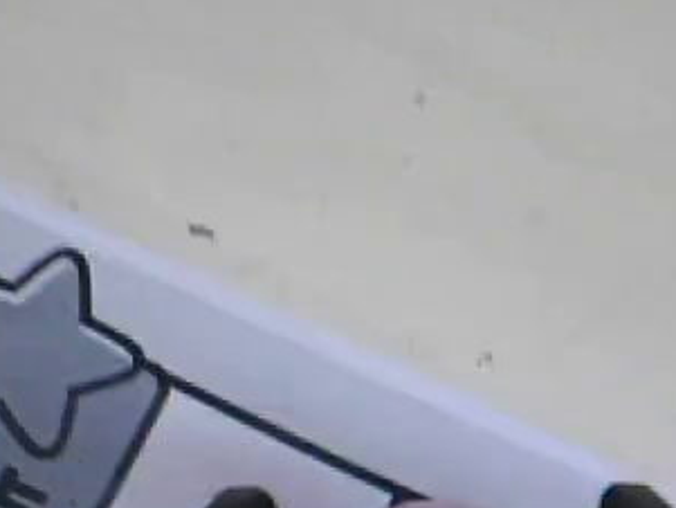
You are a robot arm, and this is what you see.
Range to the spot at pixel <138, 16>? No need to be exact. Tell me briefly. From where the picture was taken, the spot at pixel <138, 16> is about 9 in away.
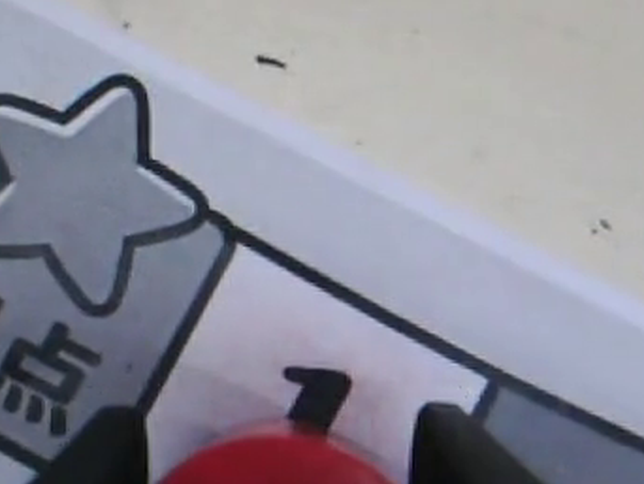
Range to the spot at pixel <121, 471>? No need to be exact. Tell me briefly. From where the picture was taken, the spot at pixel <121, 471> is about 4 in away.
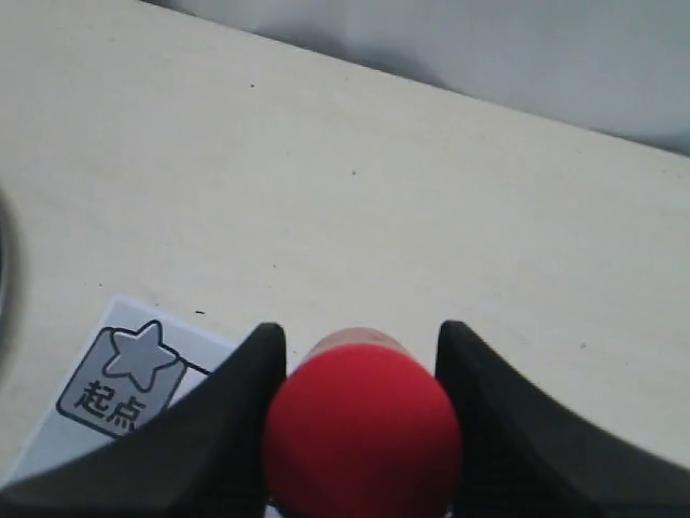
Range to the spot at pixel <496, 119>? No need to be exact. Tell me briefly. From where the picture was taken, the spot at pixel <496, 119> is about 15 in away.
